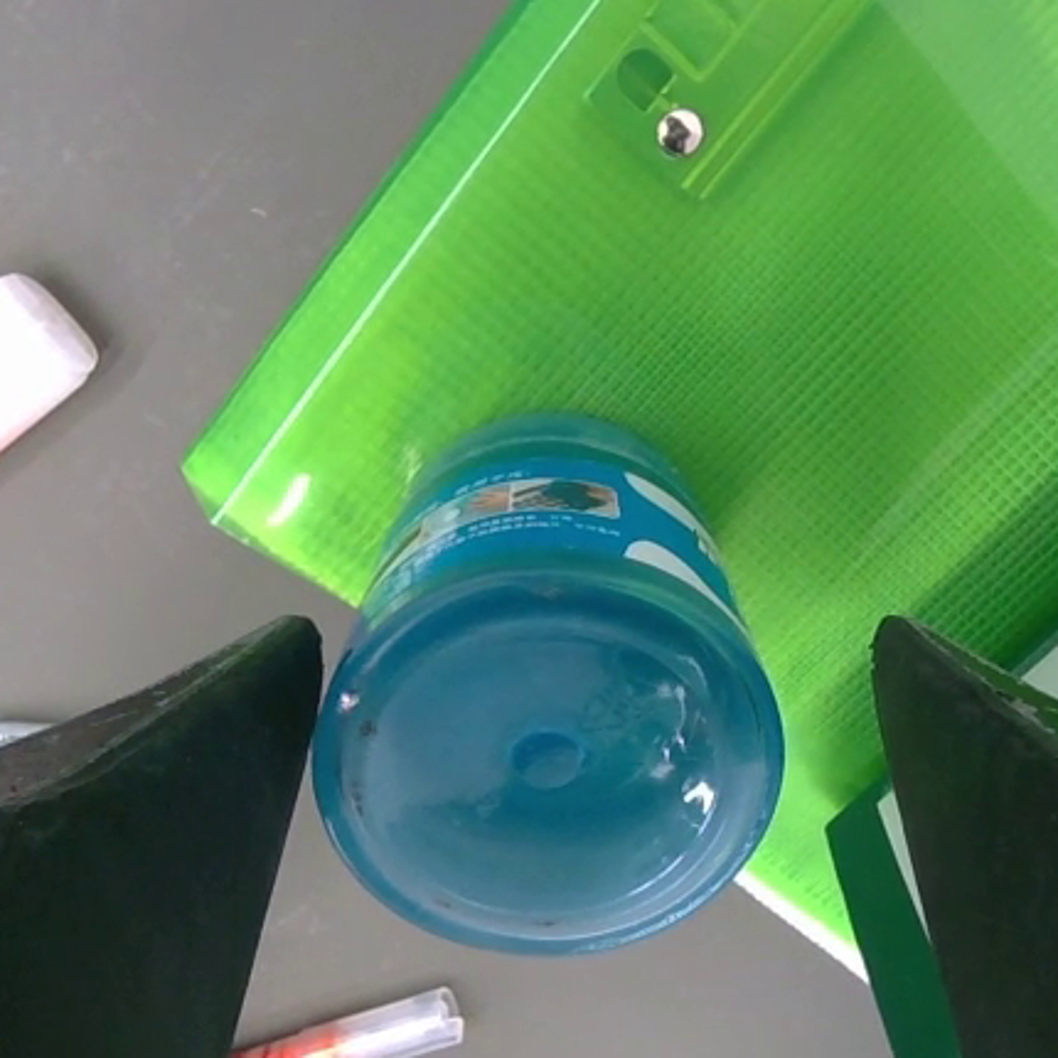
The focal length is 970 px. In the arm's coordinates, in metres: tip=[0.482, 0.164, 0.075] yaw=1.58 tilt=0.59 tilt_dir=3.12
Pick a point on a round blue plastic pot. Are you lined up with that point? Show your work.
Round blue plastic pot: pixel (549, 741)
Spot straight below the gripper: (593, 645)
Offset right in the picture ≈ -0.006 m
Offset up in the picture ≈ -0.004 m
Picture right, in the arm's axes = (cos(yaw), sin(yaw)) = (cos(1.58), sin(1.58)) = (-0.009, 1.000)
Picture up, in the arm's axes = (-sin(yaw), cos(yaw)) = (-1.000, -0.009)
Move = offset right × picture right + offset up × picture up = -0.006 × (-0.009, 1.000) + (-0.004) × (-1.000, -0.009) = (0.004, -0.006) m
New position = tip + move = (0.482, 0.164) + (0.004, -0.006) = (0.486, 0.158) m
Length of the move = √(0.004² + (-0.006)²) = 0.007 m
Lined up (within 0.02 m)? 0.007 < 0.02, so yes
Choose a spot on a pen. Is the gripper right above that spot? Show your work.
Pen: pixel (417, 1024)
Spot straight below the gripper: (593, 645)
Offset right in the picture ≈ -0.042 m
Offset up in the picture ≈ -0.128 m
Picture right, in the arm's axes = (cos(yaw), sin(yaw)) = (cos(1.58), sin(1.58)) = (-0.009, 1.000)
Picture up, in the arm's axes = (-sin(yaw), cos(yaw)) = (-1.000, -0.009)
Move = offset right × picture right + offset up × picture up = -0.042 × (-0.009, 1.000) + (-0.128) × (-1.000, -0.009) = (0.128, -0.041) m
New position = tip + move = (0.482, 0.164) + (0.128, -0.041) = (0.610, 0.123) m
Length of the move = √(0.128² + (-0.041)²) = 0.134 m
Lined up (within 0.02 m)? 0.134 ≥ 0.02, so no
